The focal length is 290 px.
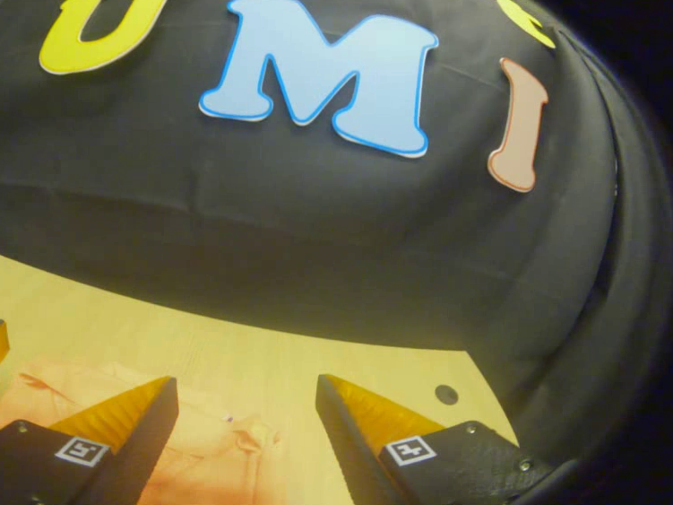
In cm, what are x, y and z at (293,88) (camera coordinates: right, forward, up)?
(-4.2, 35.7, 27.4)

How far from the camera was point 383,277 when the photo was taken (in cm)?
48.5

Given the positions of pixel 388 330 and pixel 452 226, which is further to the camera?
pixel 388 330

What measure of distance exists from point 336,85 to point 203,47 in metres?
0.217

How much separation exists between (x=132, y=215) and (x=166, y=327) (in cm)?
21.3

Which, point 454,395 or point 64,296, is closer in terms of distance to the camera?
point 64,296

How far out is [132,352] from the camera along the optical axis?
28.0cm

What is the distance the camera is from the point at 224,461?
0.648 ft

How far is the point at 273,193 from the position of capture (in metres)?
0.404

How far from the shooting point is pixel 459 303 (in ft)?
1.760

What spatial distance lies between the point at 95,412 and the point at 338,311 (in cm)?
43.6

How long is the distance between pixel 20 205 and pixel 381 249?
69.2 centimetres

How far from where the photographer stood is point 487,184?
0.454m

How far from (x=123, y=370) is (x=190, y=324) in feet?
0.475

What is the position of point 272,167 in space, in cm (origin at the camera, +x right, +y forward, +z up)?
(-8.6, 39.1, 14.1)

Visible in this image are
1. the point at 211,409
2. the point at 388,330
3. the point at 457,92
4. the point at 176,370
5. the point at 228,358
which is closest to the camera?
the point at 211,409

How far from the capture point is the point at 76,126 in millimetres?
282

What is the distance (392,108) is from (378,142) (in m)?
0.068

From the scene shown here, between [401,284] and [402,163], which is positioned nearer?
[402,163]

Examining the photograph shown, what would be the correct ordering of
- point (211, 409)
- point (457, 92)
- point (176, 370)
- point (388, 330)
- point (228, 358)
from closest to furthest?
point (211, 409)
point (176, 370)
point (228, 358)
point (457, 92)
point (388, 330)

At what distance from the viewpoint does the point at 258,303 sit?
1.506 ft

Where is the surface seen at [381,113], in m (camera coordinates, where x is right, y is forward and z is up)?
(0.084, 0.389, 0.235)

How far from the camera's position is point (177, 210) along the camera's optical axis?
38.1 centimetres
